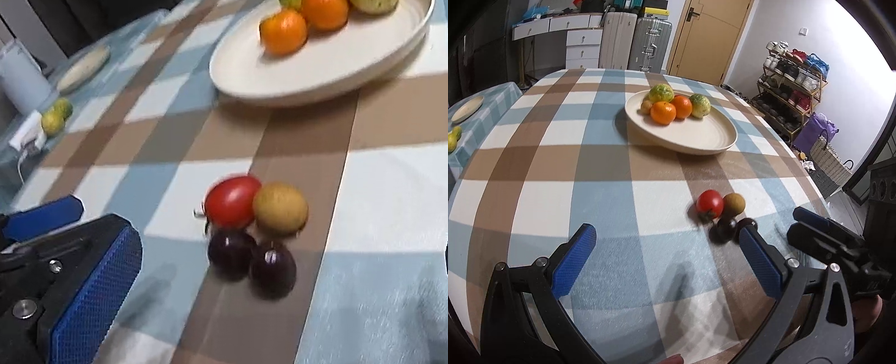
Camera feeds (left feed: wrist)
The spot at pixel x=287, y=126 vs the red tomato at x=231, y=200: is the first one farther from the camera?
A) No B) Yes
B) Yes
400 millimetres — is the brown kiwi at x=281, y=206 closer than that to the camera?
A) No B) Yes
B) Yes
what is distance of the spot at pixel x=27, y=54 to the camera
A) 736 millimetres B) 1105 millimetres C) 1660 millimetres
B) 1105 millimetres
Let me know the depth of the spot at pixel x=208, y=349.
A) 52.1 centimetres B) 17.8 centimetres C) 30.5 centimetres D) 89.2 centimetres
B) 17.8 centimetres
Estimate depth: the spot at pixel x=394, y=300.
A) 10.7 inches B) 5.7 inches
B) 5.7 inches
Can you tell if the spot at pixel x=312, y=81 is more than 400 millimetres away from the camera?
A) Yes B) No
B) No
